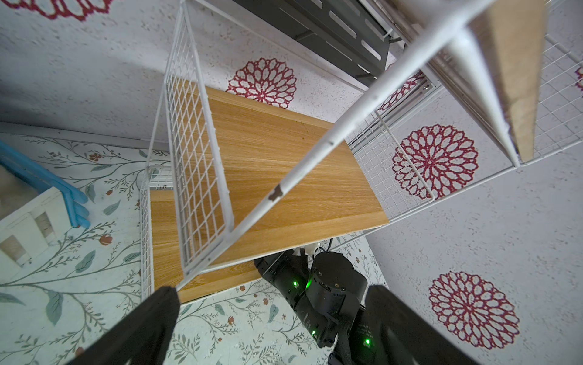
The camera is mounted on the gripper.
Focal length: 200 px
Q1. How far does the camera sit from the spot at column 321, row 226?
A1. 22.6 centimeters

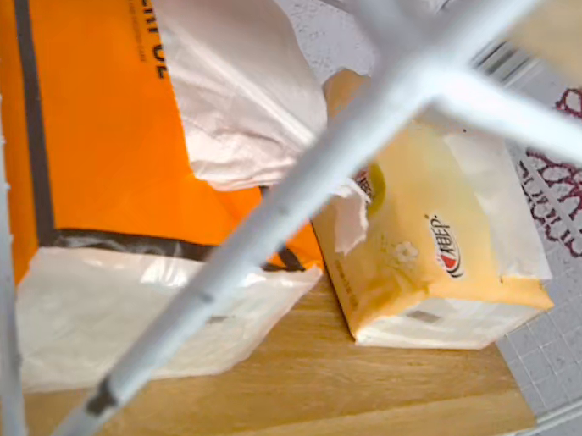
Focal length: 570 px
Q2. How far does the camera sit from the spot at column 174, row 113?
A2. 15.4 centimeters

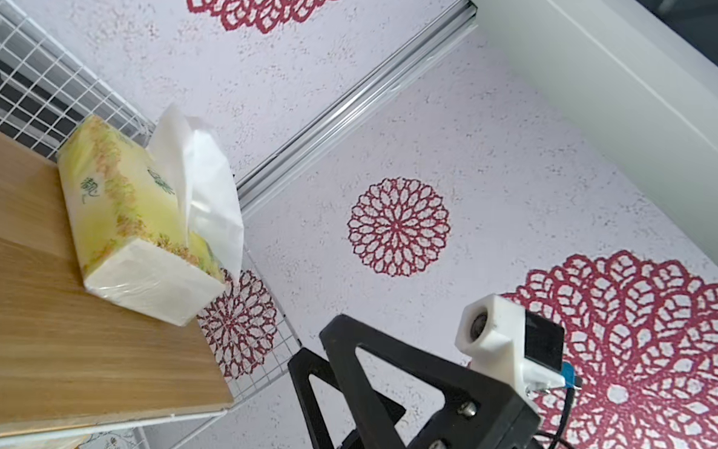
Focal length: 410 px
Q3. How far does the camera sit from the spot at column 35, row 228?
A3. 19.5 centimeters

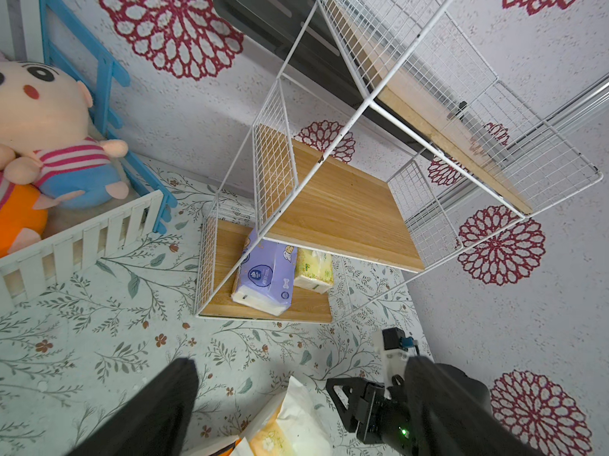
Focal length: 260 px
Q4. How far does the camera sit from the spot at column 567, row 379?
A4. 53.9 centimeters

